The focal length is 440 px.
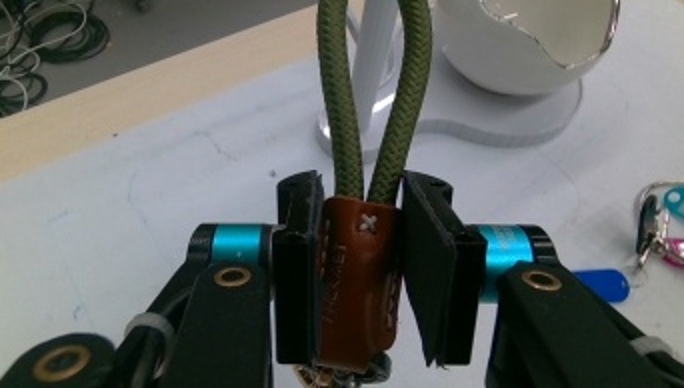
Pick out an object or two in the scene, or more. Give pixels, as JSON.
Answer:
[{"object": "green cord keychain", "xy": [375, 119]}]

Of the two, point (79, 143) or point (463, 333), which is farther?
point (79, 143)

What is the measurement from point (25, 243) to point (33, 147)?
9.6 centimetres

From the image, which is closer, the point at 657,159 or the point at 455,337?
the point at 455,337

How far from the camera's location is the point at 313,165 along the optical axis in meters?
0.32

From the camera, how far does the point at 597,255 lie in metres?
0.31

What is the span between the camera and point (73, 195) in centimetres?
28.3

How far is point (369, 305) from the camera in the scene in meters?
0.10

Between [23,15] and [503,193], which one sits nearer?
[503,193]

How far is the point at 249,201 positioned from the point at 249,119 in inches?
2.97

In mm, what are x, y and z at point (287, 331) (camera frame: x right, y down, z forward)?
(-10, 25, 79)

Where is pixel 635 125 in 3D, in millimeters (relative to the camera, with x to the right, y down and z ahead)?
(253, -60, 387)

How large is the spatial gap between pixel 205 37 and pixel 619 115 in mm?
1213

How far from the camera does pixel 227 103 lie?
344 mm

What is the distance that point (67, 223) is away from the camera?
27.2cm

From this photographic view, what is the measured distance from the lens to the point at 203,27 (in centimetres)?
134.2

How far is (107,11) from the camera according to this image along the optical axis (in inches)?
52.30

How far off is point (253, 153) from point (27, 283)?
0.17 m
